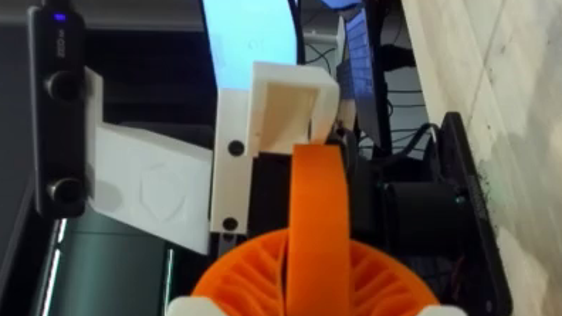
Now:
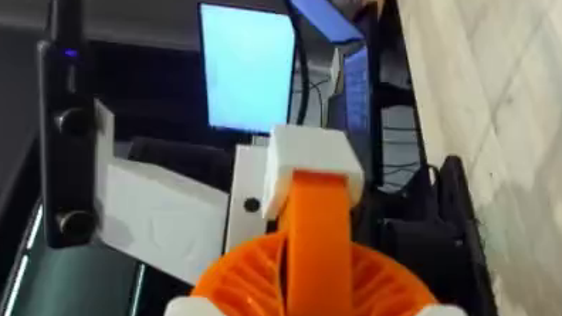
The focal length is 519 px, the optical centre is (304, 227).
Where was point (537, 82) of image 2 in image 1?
[526, 27]
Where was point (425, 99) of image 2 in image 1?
[423, 57]
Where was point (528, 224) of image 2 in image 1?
[526, 173]
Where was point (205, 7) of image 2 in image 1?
out of view
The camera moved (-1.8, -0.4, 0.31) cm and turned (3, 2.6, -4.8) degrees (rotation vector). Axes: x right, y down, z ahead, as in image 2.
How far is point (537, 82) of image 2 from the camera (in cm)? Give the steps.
In image 1: (526, 27)
Lens distortion: small
With the camera's turn undone = (526, 27) rotated by (-3, -2.6, 4.8) degrees = (509, 78)
Disparity in x = 509 − 537 = -28 px
Pixels from centre = 509 − 304 = 205 px
Depth = (focal length × move right − pixels from centre × move ahead) ÷ disparity = (519 × (-1.8) − 205 × 0.31) ÷ (-28) = (-934.2 − 63.55) ÷ (-28) = -997.75 ÷ (-28) = 35.6 cm
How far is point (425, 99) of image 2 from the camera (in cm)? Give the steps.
In image 1: (423, 57)
Lens distortion: small
With the camera's turn undone = (423, 57) rotated by (-3, -2.6, 4.8) degrees = (409, 97)
Disparity in x = 409 − 425 = -16 px
Pixels from centre = 409 − 304 = 105 px
Depth = (focal length × move right − pixels from centre × move ahead) ÷ disparity = (519 × (-1.8) − 105 × 0.31) ÷ (-16) = (-934.2 − 32.55) ÷ (-16) = -966.75 ÷ (-16) = 60.4 cm
